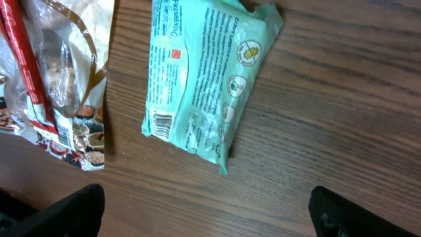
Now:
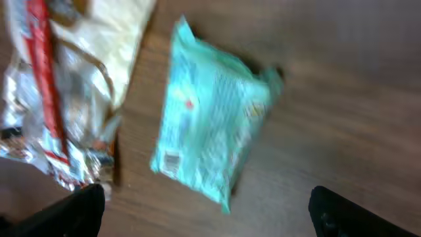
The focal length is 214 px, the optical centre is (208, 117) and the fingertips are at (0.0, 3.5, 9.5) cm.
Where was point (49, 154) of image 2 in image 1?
[36, 123]
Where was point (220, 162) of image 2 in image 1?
[214, 118]
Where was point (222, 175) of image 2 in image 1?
[217, 132]
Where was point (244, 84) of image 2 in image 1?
[236, 19]
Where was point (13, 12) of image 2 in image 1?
out of view
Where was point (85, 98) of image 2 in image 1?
[64, 58]
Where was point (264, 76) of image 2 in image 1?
[260, 11]
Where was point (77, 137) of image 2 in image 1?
[61, 102]
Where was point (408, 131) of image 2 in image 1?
out of view
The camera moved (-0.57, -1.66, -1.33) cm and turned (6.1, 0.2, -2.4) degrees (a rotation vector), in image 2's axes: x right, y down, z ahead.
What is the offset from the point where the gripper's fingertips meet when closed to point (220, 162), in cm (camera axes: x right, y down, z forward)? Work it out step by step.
Match in image 1: (214, 118)
Lens distortion: small
Corrected for the turn = (214, 118) rotated by (-6.1, -0.2, 2.4) degrees = (213, 141)
Shift in y = 141 - 162 = -21 px
Pixels from centre = 141 - 117 = 24 px
Depth = (focal length * move down - pixels from centre * move ahead) / shift = (214 * (-1.66) - 24 * (-1.33)) / (-21) = (-355.24 - (-31.92)) / (-21) = -323.32 / (-21) = 15.4 cm
Right of the camera = (x - centre x) * depth / focal length = (220 - 208) * 15.4 / 214 = 0.9 cm
Down from the camera = (y - centre y) * depth / focal length = (162 - 117) * 15.4 / 214 = 3.2 cm
From the fingertips = (right, down, depth) - fingertips = (0.9, 3.2, 15.4) - (0.0, 3.5, 9.5) = (0.9, -0.3, 5.9) cm
Between the fingers? no
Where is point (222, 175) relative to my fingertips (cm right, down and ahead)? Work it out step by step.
Match in image 1: (217, 132)
Lens distortion: small
Corrected for the turn = (217, 132) rotated by (-6.1, -0.2, 2.4) degrees = (215, 156)
Shift in y = 156 - 175 = -19 px
Pixels from centre = 156 - 117 = 39 px
Depth = (focal length * move down - pixels from centre * move ahead) / shift = (214 * (-1.66) - 39 * (-1.33)) / (-19) = (-355.24 - (-51.87)) / (-19) = -303.37 / (-19) = 16.0 cm
Right of the camera = (x - centre x) * depth / focal length = (222 - 208) * 16.0 / 214 = 1.0 cm
Down from the camera = (y - centre y) * depth / focal length = (175 - 117) * 16.0 / 214 = 4.3 cm
From the fingertips = (right, down, depth) - fingertips = (1.0, 4.3, 16.0) - (0.0, 3.5, 9.5) = (1.0, 0.8, 6.5) cm
Between the fingers? no
